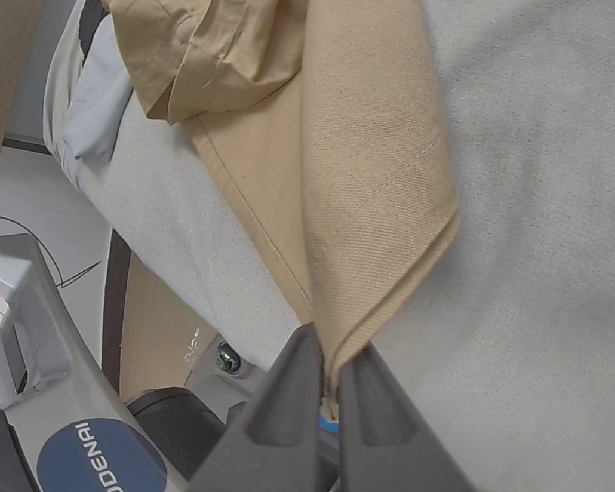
Prompt: Which has the larger depth value, the surface at [282, 300] or the surface at [444, 283]?
Response: The surface at [282, 300]

Prompt: Could you estimate how far the surface at [391, 332] is from the camera?
Response: 6.2 in

Prompt: which is deeper the surface at [510, 184] or the surface at [200, 274]
Response: The surface at [200, 274]

Prompt: If you stretched a string from the surface at [391, 332] straight to the surface at [510, 184], how long would it be?
Response: 3.7 in

Prompt: By how much does the camera's distance to the surface at [235, 100] exceed its distance to the surface at [460, 303]?
Response: 1.2 in

Prompt: Measure how far the surface at [282, 300] and the surface at [235, 100] are from each other.
Response: 4.9 in

